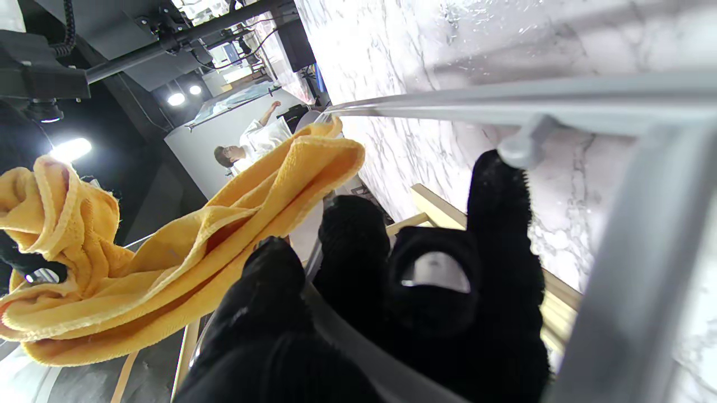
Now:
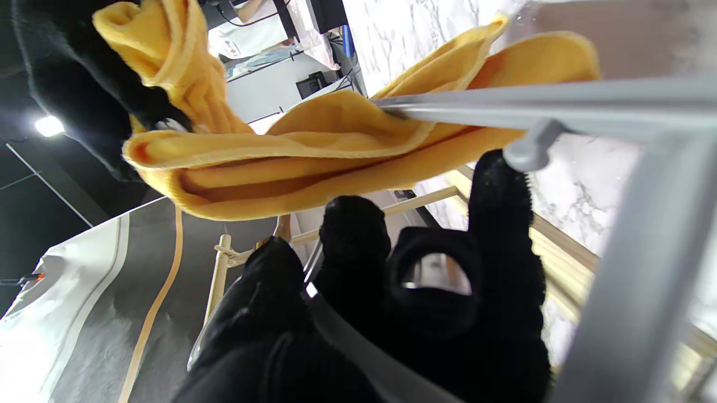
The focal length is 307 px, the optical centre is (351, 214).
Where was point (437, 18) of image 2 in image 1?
[390, 60]
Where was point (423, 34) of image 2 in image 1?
[380, 74]
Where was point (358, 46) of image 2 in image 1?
[327, 84]
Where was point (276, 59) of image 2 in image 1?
[255, 96]
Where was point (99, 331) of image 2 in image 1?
[72, 386]
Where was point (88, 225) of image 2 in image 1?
hidden
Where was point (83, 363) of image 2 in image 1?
out of view
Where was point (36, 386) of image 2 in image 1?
out of view
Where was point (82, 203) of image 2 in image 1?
hidden
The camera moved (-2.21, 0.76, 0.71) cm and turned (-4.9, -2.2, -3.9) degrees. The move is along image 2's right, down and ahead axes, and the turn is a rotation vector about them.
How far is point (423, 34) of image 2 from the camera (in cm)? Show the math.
Same point in image 1: (380, 74)
Lens distortion: small
With the camera's turn undone = (380, 74) rotated by (4.9, 2.2, 3.9) degrees = (404, 43)
Disparity in x = 404 − 423 = -19 px
Pixels from centre = 404 − 351 = 53 px
Depth = (focal length × move right − pixels from centre × move ahead) ÷ disparity = (307 × (-2.21) − 53 × 0.71) ÷ (-19) = (-678.47 − 37.63) ÷ (-19) = -716.1 ÷ (-19) = 37.7 cm
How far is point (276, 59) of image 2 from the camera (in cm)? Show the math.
Same point in image 1: (255, 96)
Lens distortion: small
With the camera's turn undone = (255, 96) rotated by (4.9, 2.2, 3.9) degrees = (274, 60)
Disparity in x = 274 − 276 = -2 px, too small to triangulate
Depth ≈ 348.7 cm
